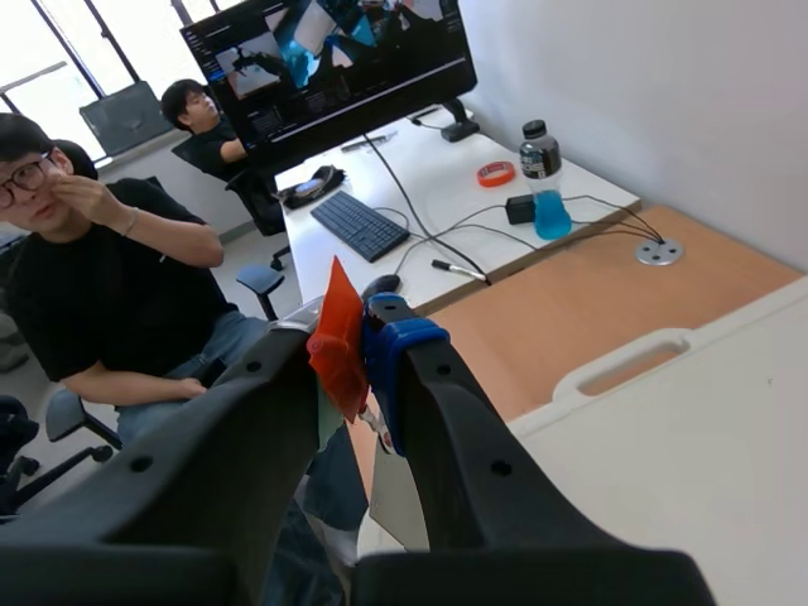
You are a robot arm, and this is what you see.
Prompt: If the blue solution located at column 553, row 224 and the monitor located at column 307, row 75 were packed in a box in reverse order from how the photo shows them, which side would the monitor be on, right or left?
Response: right

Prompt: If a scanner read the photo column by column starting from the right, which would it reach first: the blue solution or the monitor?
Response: the blue solution

